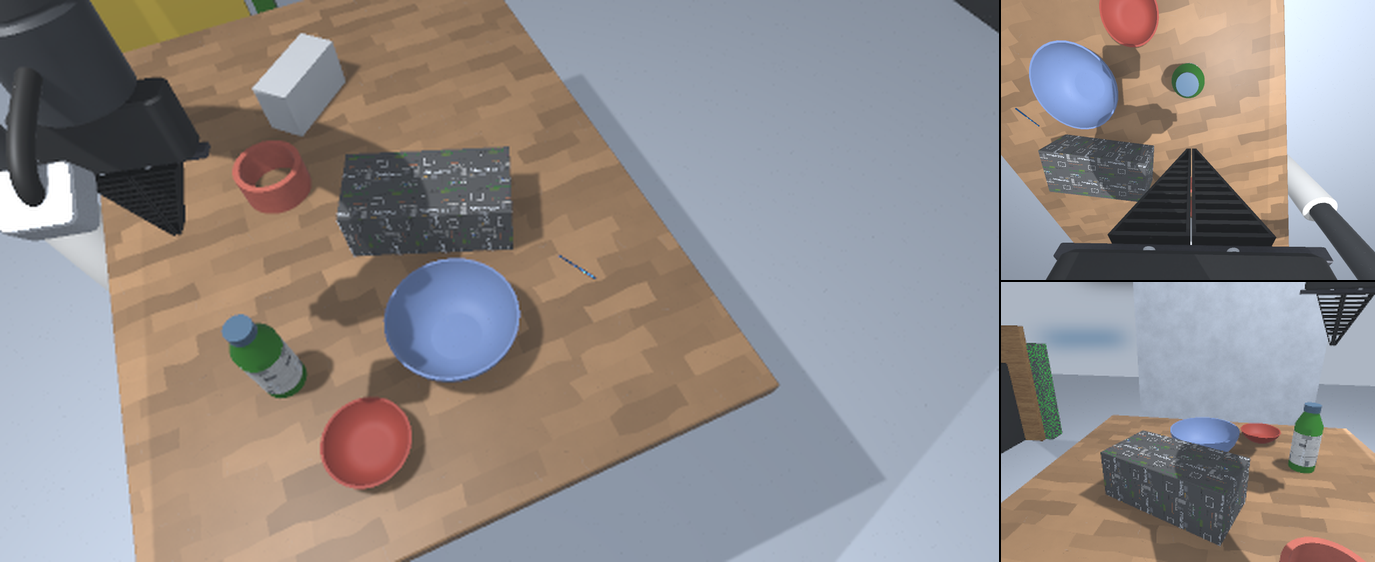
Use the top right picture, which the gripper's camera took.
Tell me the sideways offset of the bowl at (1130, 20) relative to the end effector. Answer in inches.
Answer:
Left by 4.4 in
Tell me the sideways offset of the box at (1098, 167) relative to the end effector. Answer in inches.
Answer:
Left by 7.4 in
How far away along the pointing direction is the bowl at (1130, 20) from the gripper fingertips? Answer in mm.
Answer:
258 mm
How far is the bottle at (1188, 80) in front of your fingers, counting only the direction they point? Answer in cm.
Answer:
11.6 cm
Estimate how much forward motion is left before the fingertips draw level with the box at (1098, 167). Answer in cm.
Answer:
14.4 cm
